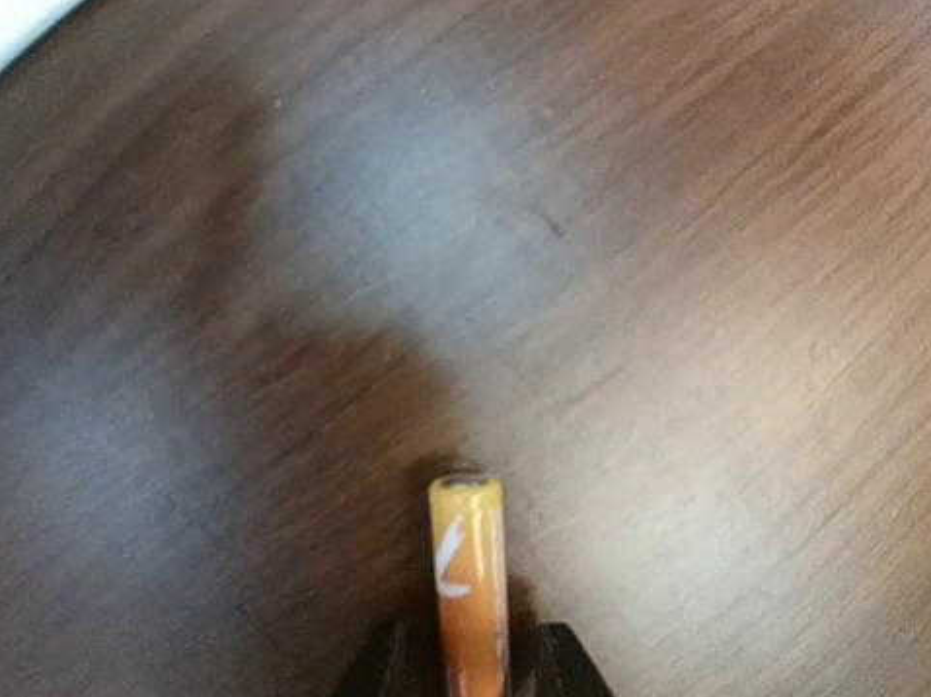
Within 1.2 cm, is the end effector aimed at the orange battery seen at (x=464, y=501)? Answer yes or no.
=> No
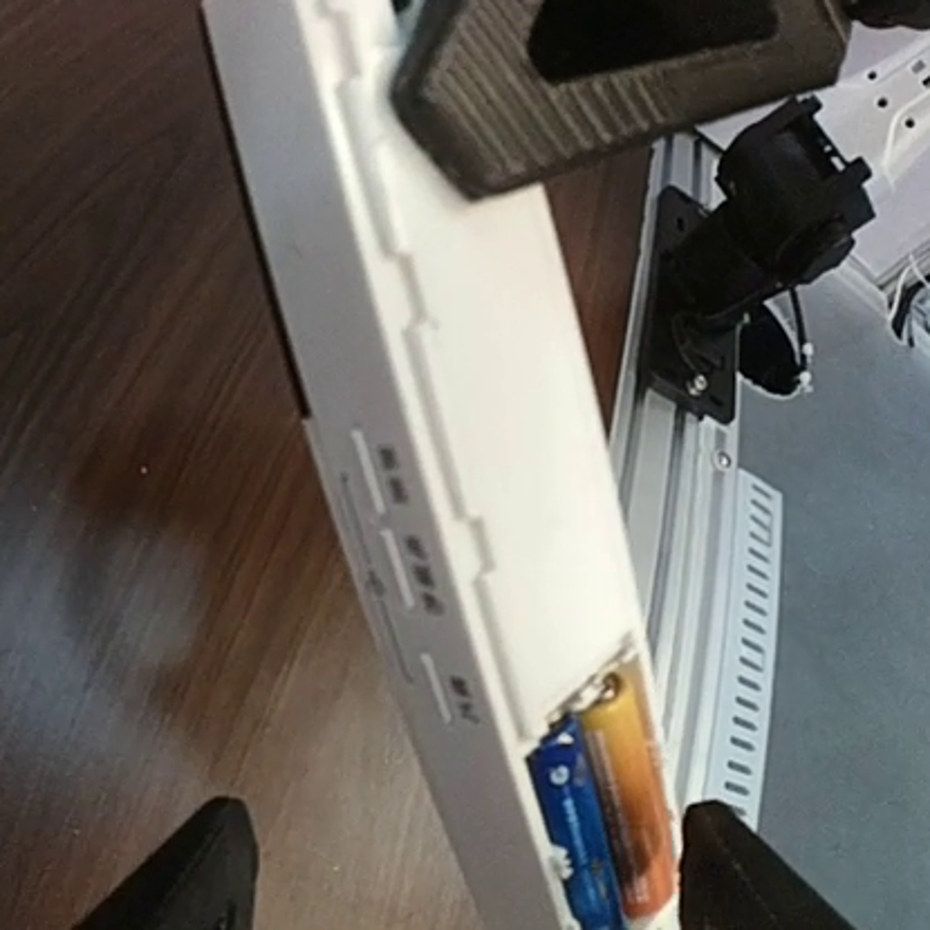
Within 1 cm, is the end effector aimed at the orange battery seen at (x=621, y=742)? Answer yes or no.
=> No
